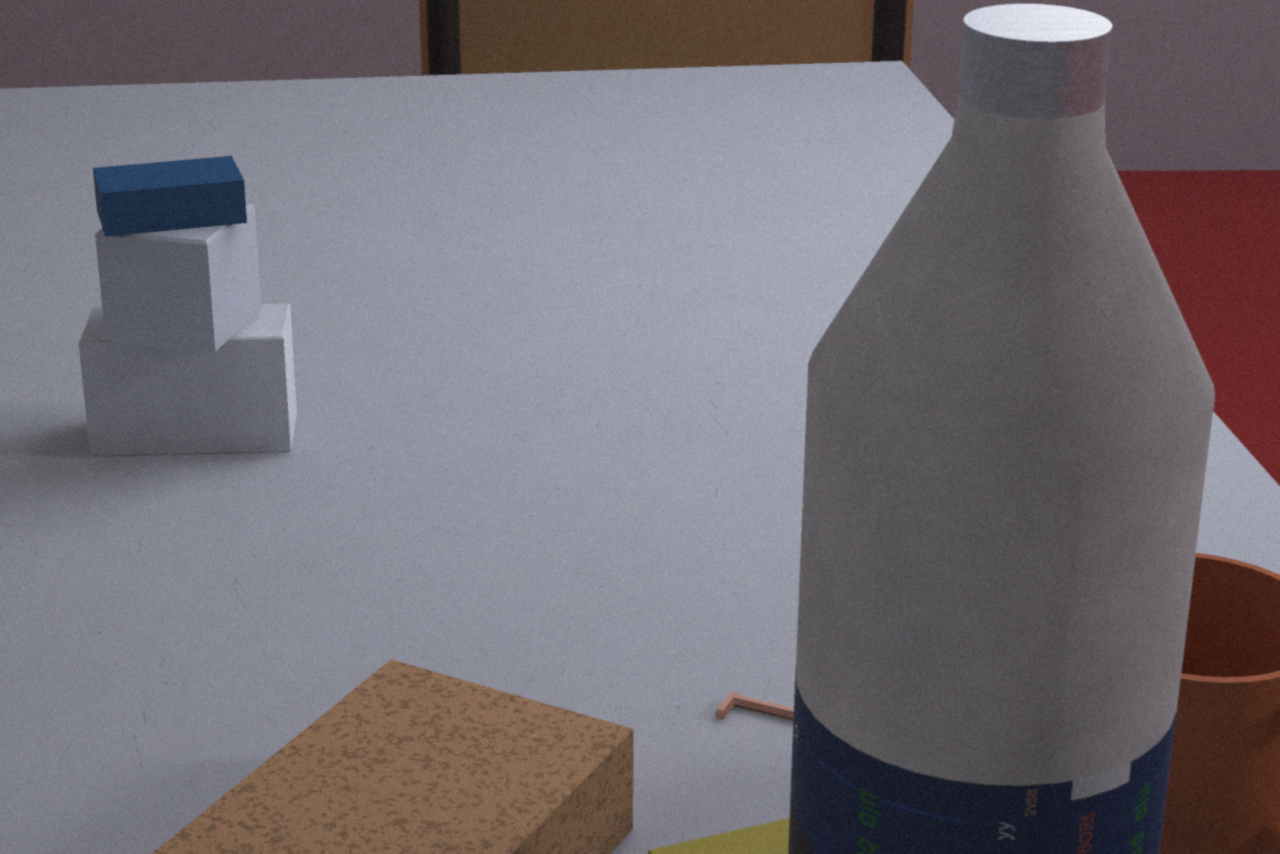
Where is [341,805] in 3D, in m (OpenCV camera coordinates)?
(-0.090, 0.114, 0.684)

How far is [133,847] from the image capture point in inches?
28.81

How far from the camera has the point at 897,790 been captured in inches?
19.64

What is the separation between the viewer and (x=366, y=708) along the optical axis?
73.4 cm

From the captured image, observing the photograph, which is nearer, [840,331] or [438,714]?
[840,331]

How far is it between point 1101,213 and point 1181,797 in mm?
290

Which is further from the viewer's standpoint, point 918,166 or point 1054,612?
point 918,166

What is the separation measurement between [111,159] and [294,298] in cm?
26.9

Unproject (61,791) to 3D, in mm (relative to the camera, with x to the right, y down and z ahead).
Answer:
(-194, 122, 760)

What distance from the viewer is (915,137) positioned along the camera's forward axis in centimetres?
143.0

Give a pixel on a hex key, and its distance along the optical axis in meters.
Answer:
[753,706], 0.808 meters

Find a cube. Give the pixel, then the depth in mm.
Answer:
(179, 285), 952 mm

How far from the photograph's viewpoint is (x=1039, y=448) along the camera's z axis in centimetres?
45.8

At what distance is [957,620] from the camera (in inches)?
18.73

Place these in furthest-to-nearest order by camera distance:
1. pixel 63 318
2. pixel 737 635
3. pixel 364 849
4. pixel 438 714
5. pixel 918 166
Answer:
pixel 918 166, pixel 63 318, pixel 737 635, pixel 438 714, pixel 364 849

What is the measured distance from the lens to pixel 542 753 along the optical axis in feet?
2.332

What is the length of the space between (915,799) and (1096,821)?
0.041 meters

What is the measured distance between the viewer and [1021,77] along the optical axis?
45.5 cm

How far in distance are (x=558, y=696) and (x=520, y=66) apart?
1201 mm
